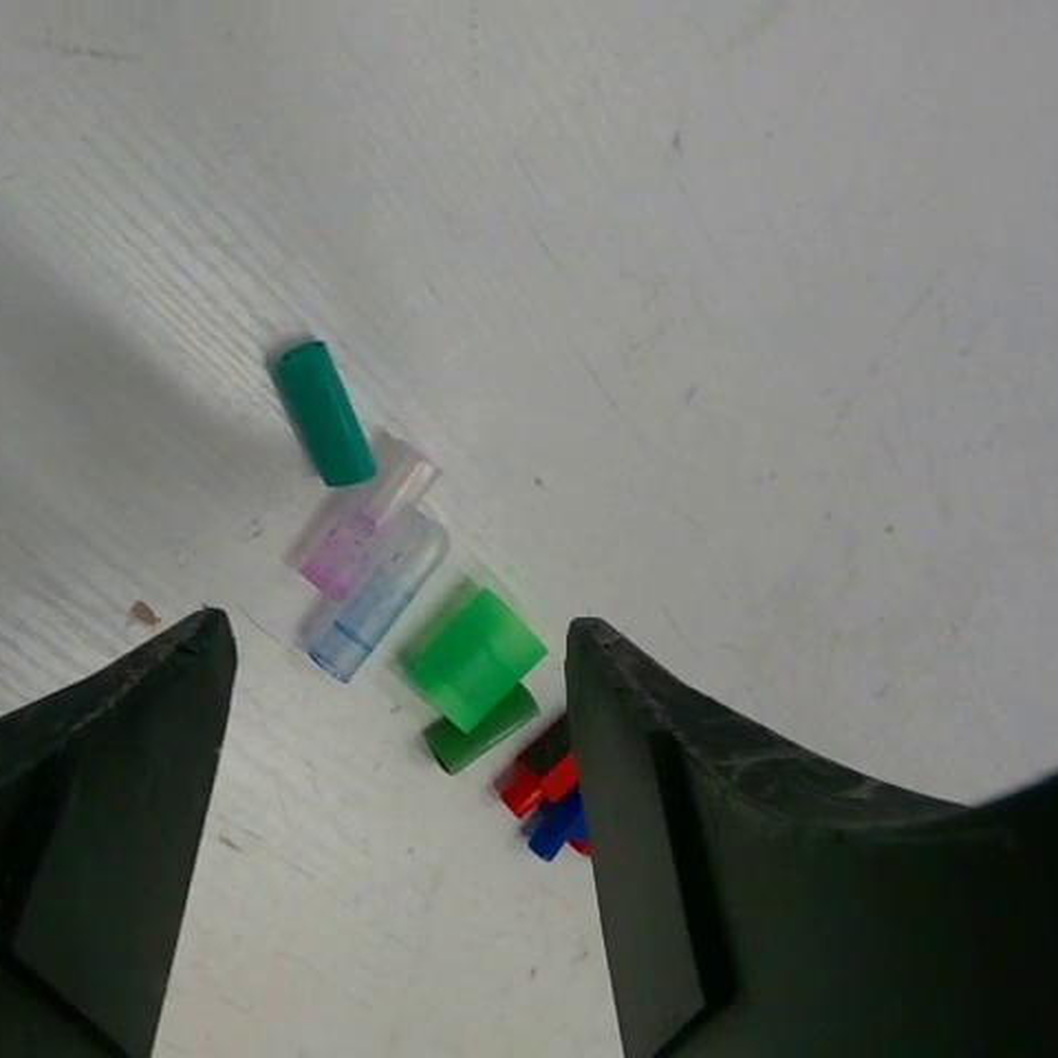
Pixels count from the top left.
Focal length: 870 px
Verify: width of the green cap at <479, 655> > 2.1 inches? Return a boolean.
False
